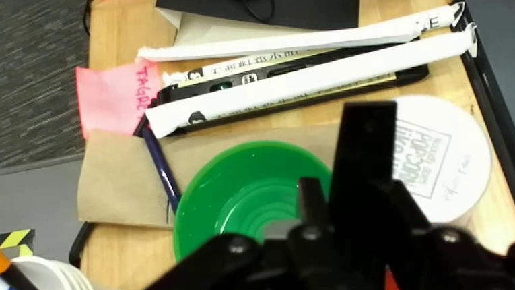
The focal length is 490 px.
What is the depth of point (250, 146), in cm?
34.3
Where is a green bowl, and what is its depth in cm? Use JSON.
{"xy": [239, 196], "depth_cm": 37.0}
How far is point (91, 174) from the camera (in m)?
0.400
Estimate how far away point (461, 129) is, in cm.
27.4
